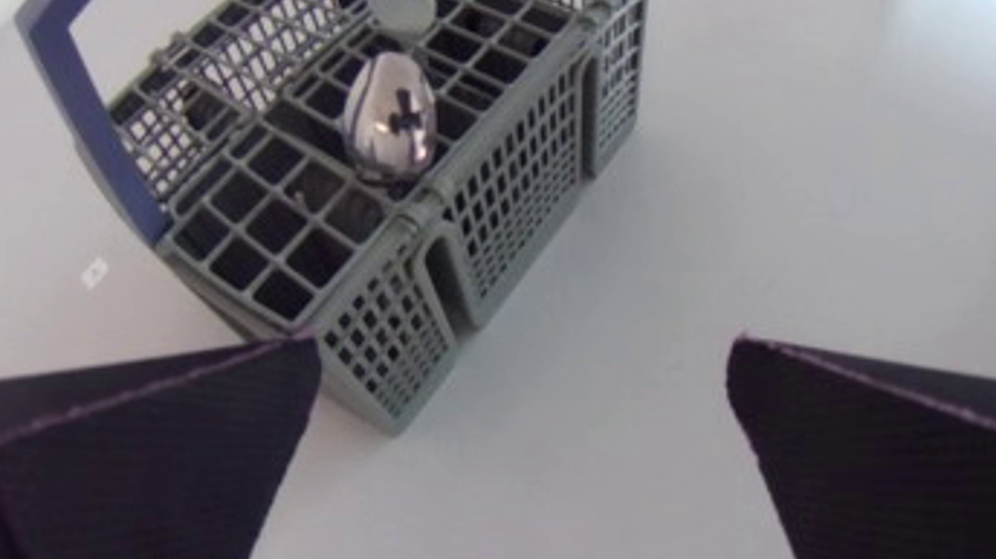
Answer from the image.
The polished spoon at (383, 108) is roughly 1.1 in across.
